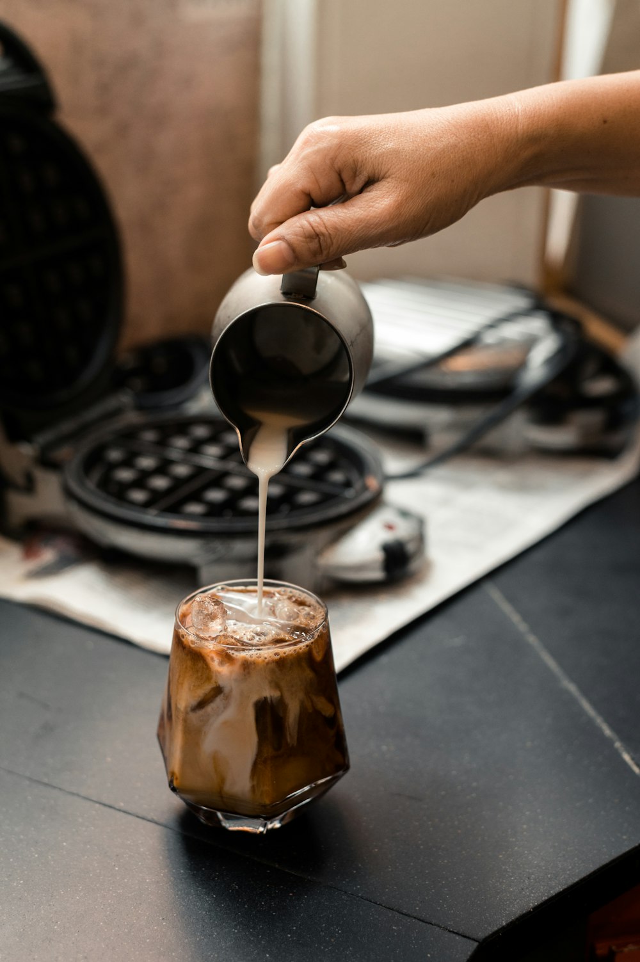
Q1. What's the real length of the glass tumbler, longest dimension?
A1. 11.1cm

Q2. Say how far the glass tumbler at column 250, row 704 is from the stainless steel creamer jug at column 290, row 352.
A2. 17.0cm

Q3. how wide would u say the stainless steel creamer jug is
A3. 7.6cm

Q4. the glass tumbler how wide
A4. 7.9cm

